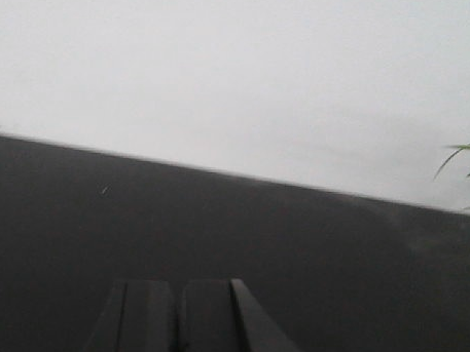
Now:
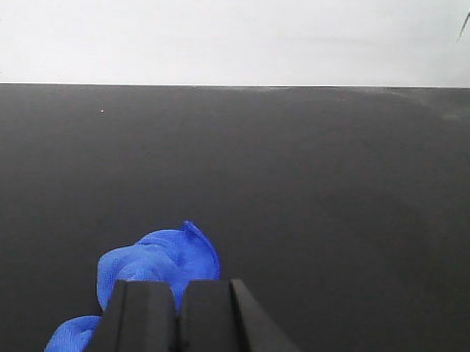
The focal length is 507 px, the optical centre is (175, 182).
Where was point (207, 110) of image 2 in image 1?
[199, 202]
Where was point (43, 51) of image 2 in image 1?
[59, 116]
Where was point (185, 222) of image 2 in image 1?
hidden
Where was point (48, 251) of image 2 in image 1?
out of view
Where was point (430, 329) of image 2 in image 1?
out of view
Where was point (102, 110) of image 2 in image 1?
[104, 188]
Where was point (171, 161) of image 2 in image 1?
[158, 265]
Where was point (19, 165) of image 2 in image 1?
[22, 249]
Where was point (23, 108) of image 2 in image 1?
[32, 174]
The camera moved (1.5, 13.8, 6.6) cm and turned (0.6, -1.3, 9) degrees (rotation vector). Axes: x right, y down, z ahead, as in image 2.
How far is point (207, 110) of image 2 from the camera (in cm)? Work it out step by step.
Same point in image 1: (199, 202)
Lens distortion: small
With the camera's turn undone = (199, 202) rotated by (-0.6, 1.3, -9) degrees = (214, 202)
Disparity in y = 202 - 110 = 92 px
Pixels from centre = 202 - 182 = 20 px
Depth = (focal length · move down - pixels from centre · move ahead) / disparity = (507 · 13.8 - 20 · 6.6) / 92 = (6996.6 - 132) / 92 = 6864.6 / 92 = 74.6 cm
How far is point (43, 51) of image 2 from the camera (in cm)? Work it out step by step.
Same point in image 1: (59, 116)
Lens distortion: small
With the camera's turn undone = (59, 116) rotated by (-0.6, 1.3, -9) degrees = (63, 140)
Disparity in y = 140 - 51 = 89 px
Pixels from centre = 140 - 182 = -42 px
Depth = (focal length · move down - pixels from centre · move ahead) / disparity = (507 · 13.8 - (-42) · 6.6) / 89 = (6996.6 - (-277.2)) / 89 = 7273.8 / 89 = 81.7 cm
